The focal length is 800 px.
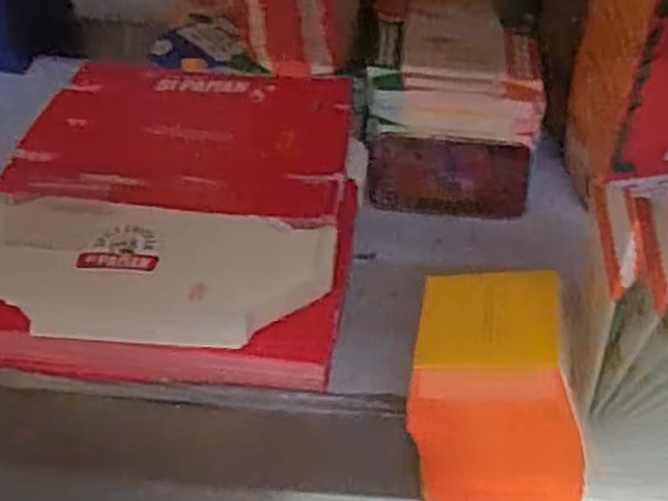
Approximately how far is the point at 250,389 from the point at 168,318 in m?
0.085

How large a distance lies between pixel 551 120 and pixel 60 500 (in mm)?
558

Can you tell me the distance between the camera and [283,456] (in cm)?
61.6

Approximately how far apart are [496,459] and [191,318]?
25.4 centimetres

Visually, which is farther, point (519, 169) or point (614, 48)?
point (519, 169)

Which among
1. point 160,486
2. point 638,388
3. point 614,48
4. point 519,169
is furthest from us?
point 519,169

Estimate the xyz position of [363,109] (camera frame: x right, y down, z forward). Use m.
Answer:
(0.030, -0.140, 0.794)

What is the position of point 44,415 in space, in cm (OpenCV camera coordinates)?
(-22.5, 12.9, 64.0)

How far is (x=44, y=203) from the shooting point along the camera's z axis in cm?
70.5

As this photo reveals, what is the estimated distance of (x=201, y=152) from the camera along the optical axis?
2.483 feet

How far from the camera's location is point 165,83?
2.748 feet

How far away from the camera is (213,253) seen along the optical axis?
650 millimetres

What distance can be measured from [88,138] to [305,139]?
20.2 cm

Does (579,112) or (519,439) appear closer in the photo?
(519,439)

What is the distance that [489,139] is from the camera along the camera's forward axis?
2.594 ft

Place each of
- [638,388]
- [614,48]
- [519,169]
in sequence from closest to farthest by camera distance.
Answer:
[638,388]
[614,48]
[519,169]

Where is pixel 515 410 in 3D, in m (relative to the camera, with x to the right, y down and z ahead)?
(0.118, 0.103, 0.510)

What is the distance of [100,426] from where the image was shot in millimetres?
634

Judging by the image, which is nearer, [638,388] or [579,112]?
[638,388]

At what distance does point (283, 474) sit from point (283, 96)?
0.396m

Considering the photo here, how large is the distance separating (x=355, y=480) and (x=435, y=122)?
1.198 feet

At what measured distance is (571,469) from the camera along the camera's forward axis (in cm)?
52.0

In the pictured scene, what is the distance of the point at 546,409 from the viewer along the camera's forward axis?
0.504 meters
